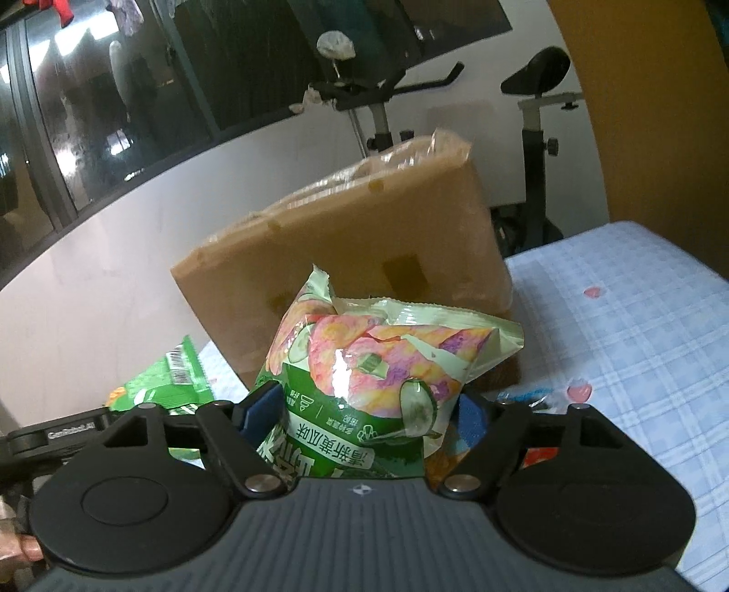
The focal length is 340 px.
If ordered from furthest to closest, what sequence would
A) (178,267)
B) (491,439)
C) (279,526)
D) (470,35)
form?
1. (470,35)
2. (178,267)
3. (491,439)
4. (279,526)

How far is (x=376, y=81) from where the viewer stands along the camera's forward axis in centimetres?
145.9

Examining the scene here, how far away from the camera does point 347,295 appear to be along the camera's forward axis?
0.928 feet

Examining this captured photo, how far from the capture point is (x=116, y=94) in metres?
0.997

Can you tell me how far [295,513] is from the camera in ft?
0.157

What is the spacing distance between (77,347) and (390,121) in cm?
163.0

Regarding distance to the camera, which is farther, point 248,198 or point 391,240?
point 248,198

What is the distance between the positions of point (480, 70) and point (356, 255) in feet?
3.956

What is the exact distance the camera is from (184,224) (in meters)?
1.114

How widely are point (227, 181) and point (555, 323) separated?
4.051ft

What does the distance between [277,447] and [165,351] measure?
3.960ft

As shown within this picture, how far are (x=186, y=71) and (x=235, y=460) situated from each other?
1721 millimetres

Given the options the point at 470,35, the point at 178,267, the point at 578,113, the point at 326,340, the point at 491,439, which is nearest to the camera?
the point at 491,439

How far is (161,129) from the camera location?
1.149 meters

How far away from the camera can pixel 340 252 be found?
262mm

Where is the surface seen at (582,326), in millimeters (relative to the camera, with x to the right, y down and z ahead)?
(250, 28, 322)

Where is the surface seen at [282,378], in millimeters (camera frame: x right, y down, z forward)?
(-29, 29, 125)

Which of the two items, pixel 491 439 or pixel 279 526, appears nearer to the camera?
pixel 279 526

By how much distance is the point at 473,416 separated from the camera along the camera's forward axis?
10.2cm

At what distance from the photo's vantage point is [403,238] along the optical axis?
249mm

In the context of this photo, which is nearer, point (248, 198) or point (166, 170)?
point (166, 170)

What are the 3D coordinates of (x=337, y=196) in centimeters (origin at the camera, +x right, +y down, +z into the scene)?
(-1.6, -7.7, 24.0)

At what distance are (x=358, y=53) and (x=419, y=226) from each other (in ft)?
5.797
